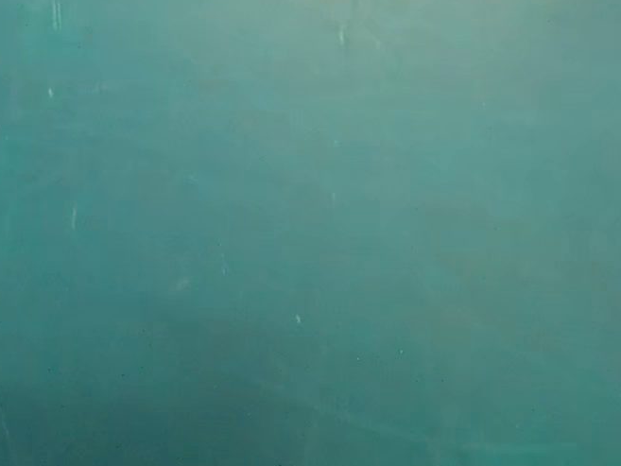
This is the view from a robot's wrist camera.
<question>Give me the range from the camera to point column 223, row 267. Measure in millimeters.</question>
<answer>174 mm</answer>
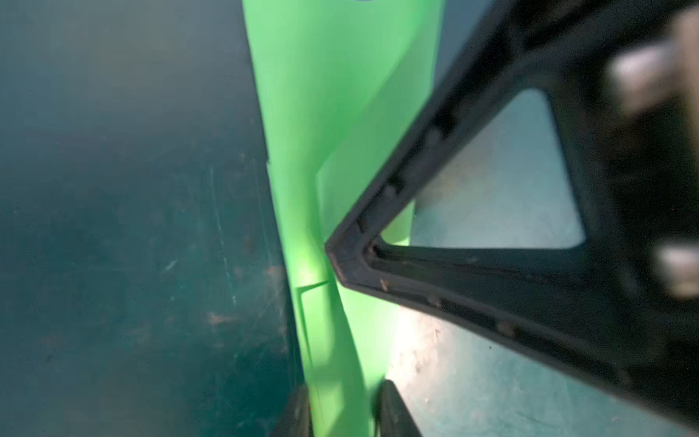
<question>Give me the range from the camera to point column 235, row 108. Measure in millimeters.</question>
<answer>96 mm</answer>
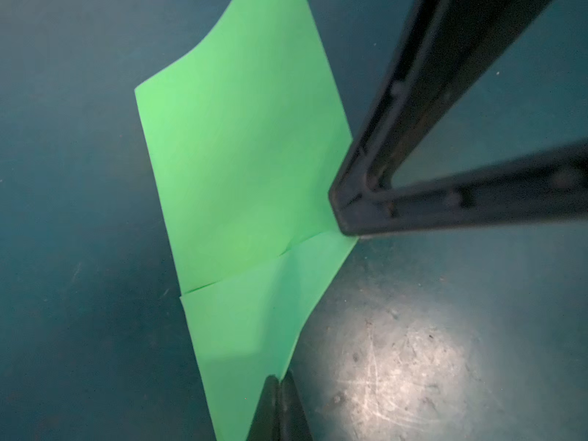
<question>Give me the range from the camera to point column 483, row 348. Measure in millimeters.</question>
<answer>122 mm</answer>
